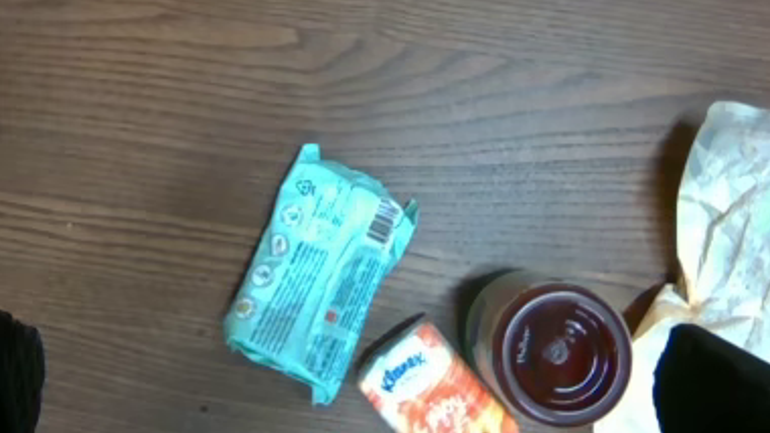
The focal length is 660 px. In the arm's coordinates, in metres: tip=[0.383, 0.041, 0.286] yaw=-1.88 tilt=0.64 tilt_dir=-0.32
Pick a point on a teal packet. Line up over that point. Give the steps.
Teal packet: at (337, 233)
Going straight down, the gripper lands at: (335, 272)
Offset right in the image: about 0.001 m
Offset up in the image: about 0.021 m
Image right, in the arm's axes = (cos(yaw), sin(yaw)) = (cos(-1.88), sin(-1.88)) = (-0.304, -0.953)
Image up, in the arm's axes = (-sin(yaw), cos(yaw)) = (0.953, -0.304)
Move = offset right * image right + offset up * image up = 0.001 * (-0.304, -0.953) + 0.021 * (0.953, -0.304) = (0.020, -0.007) m
New position = tip + move = (0.383, 0.041) + (0.020, -0.007) = (0.403, 0.034) m
Length of the move = sqrt(0.020^2 + (-0.007)^2) = 0.021 m
Lined up before moving (within 0.02 m)? 0.021 >= 0.02, so no
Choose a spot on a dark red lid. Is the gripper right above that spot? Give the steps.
Dark red lid: at (564, 349)
Going straight down, the gripper lands at: (335, 272)
Offset right in the image: about 0.103 m
Offset up in the image: about -0.031 m
Image right, in the arm's axes = (cos(yaw), sin(yaw)) = (cos(-1.88), sin(-1.88)) = (-0.304, -0.953)
Image up, in the arm's axes = (-sin(yaw), cos(yaw)) = (0.953, -0.304)
Move = offset right * image right + offset up * image up = 0.103 * (-0.304, -0.953) + (-0.031) * (0.953, -0.304) = (-0.061, -0.089) m
New position = tip + move = (0.383, 0.041) + (-0.061, -0.089) = (0.322, -0.048) m
Length of the move = sqrt((-0.061)^2 + (-0.089)^2) = 0.108 m
Lined up (within 0.02 m)? 0.108 >= 0.02, so no
